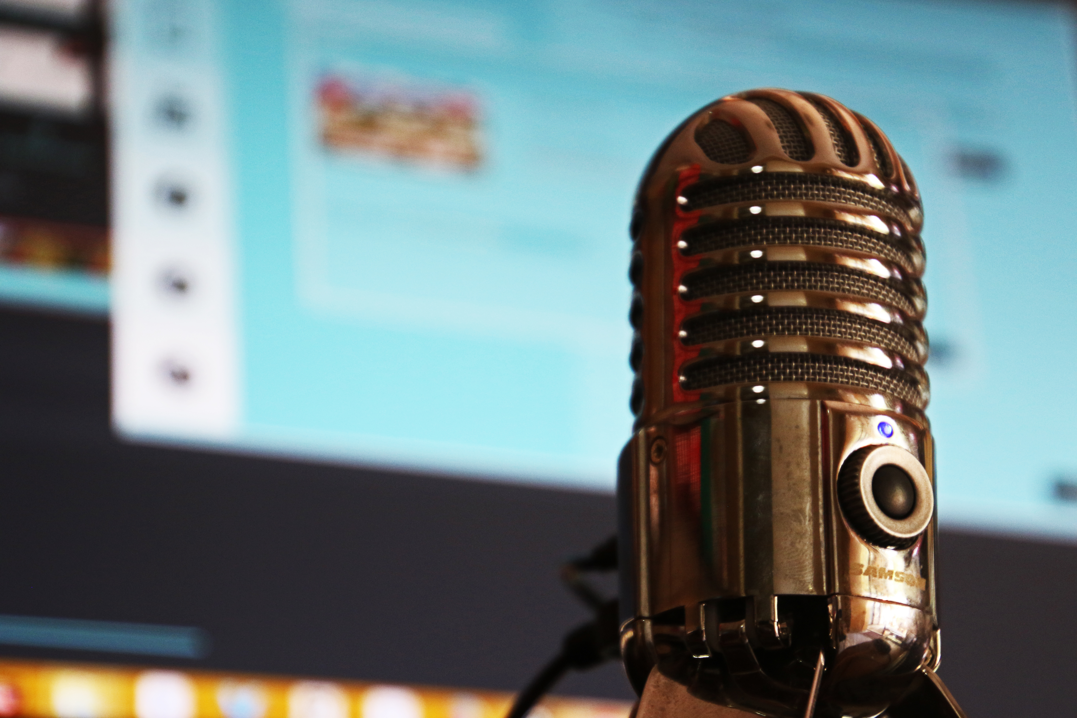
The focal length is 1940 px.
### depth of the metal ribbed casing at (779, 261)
About 0.345 metres.

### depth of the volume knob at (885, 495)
About 0.338 metres.

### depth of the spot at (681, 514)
About 0.344 metres.

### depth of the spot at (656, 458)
About 0.351 metres.

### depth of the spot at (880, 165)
About 0.357 metres.

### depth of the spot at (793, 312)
About 0.343 metres.

